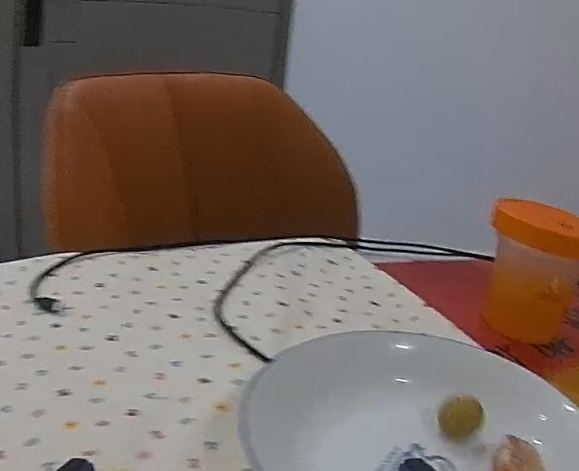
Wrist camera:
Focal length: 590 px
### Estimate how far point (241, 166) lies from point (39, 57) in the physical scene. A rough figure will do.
1.02 m

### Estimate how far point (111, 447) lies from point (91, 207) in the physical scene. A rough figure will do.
0.34 m

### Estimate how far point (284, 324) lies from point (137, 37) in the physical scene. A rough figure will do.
1.38 m

